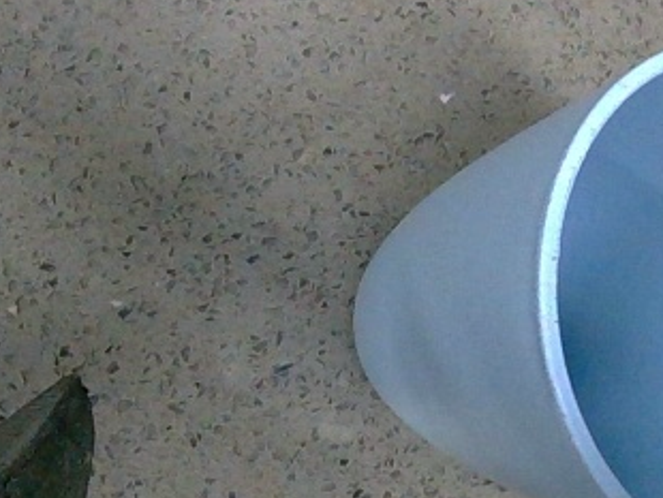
depth of the spot at (379, 204)
I need it in mm.
215 millimetres.
depth of the spot at (584, 432)
I need it in mm.
106 millimetres.
depth of the spot at (401, 144)
I need it in mm.
219 millimetres.
depth of the spot at (490, 73)
I need it in mm.
231 millimetres.
